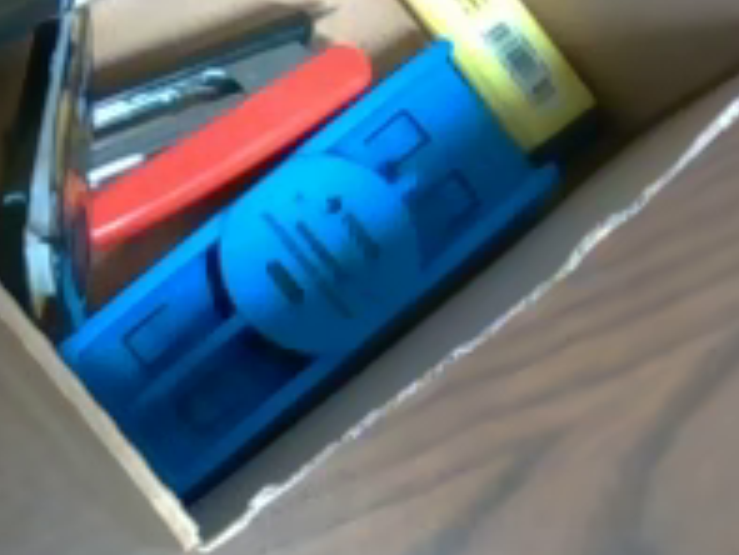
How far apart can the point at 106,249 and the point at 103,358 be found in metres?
0.033

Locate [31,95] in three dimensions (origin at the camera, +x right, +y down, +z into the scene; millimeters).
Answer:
(-82, -45, 295)

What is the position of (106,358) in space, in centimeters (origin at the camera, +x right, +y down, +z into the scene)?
(-6.9, 2.1, 31.9)

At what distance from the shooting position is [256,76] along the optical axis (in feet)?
1.156

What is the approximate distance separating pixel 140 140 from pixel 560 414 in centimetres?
14.4

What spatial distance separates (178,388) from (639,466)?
14.0 centimetres

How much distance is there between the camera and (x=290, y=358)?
328mm

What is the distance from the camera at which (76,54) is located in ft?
1.007

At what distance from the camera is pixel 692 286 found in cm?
39.3

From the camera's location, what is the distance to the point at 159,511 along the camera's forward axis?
0.774 ft

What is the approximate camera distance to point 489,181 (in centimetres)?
36.3

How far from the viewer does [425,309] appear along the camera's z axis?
341 millimetres

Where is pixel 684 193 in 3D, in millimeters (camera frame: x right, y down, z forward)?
(89, -23, 400)

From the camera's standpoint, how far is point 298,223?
33.2 centimetres

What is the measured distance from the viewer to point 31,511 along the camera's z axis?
324mm
